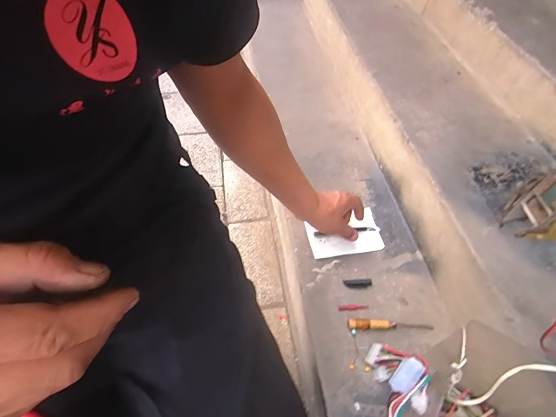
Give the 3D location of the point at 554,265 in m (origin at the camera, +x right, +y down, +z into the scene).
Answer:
(0.424, 0.087, 0.498)

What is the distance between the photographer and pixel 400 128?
697mm

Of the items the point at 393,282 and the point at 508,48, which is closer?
the point at 393,282

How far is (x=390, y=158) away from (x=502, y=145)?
21.5 centimetres

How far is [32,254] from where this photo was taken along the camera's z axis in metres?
0.180

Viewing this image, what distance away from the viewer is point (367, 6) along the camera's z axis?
102.2cm

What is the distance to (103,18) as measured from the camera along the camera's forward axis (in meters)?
0.189

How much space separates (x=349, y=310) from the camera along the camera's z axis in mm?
585

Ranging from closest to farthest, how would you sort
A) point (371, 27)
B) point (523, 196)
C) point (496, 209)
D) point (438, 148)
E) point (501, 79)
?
point (523, 196) → point (496, 209) → point (438, 148) → point (501, 79) → point (371, 27)

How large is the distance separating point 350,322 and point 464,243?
0.746 feet

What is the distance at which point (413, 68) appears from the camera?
2.776 ft

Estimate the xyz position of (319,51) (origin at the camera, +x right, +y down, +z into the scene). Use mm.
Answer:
(142, -531, 1101)

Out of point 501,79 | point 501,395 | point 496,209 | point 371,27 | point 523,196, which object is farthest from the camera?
point 371,27

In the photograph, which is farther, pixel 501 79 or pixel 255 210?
pixel 255 210

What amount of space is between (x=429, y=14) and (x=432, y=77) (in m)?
0.274

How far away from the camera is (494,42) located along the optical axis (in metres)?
0.733

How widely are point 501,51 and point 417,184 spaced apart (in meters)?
0.371

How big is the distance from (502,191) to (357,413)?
447mm

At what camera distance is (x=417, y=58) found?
0.884 meters

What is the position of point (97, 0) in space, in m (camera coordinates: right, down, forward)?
(-0.102, -0.117, 0.183)

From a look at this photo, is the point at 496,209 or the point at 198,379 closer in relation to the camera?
the point at 198,379

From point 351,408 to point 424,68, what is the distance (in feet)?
2.639

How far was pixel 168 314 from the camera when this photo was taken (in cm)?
27.0
